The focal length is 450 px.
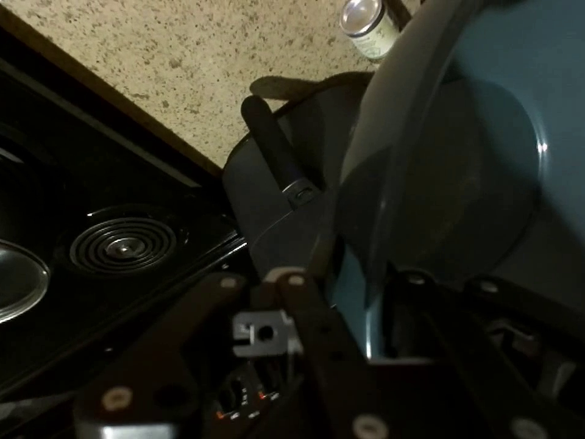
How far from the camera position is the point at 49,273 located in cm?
46.9

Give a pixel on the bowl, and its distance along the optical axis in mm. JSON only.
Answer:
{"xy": [576, 152], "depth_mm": 219}

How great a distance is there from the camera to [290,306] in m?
0.11

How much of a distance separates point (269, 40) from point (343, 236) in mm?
425

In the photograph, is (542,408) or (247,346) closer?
(542,408)

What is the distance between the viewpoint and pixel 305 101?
0.59 m

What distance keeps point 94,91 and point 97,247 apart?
0.742 feet

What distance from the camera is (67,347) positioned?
0.80 m

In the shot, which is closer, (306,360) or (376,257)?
(306,360)

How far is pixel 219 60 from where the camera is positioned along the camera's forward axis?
0.51 metres

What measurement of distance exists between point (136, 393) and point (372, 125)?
9.8 cm

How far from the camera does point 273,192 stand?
55.6cm

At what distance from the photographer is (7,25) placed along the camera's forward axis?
0.40 metres

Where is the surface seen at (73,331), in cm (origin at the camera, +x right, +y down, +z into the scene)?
(-38.8, 19.8, 76.6)

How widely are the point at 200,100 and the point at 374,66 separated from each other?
0.764 ft

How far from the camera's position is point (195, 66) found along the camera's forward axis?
1.645ft

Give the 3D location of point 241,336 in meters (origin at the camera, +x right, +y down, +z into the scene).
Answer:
(-0.013, 0.029, 0.109)
